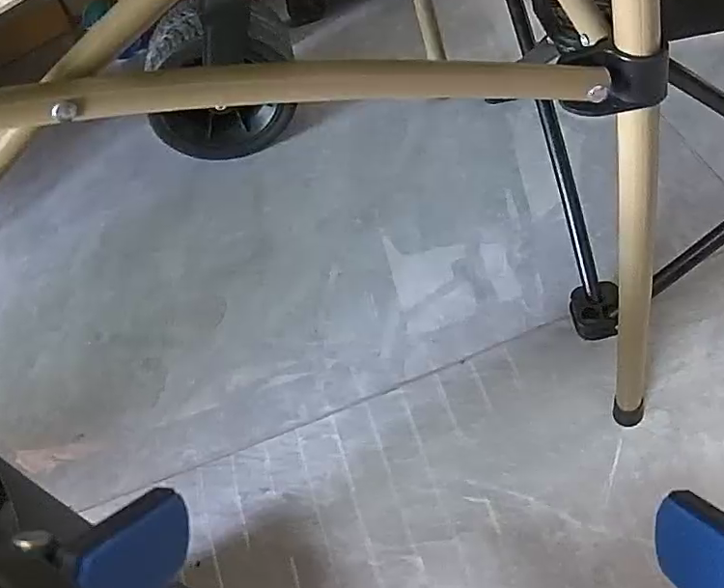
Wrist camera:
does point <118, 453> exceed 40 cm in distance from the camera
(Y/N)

Y

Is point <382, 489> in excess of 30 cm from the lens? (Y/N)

Y

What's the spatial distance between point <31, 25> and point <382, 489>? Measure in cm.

107.1

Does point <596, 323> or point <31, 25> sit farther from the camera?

point <31, 25>

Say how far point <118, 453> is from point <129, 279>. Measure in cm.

19.8

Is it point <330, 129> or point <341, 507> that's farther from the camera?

point <330, 129>

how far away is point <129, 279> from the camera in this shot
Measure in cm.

72.0

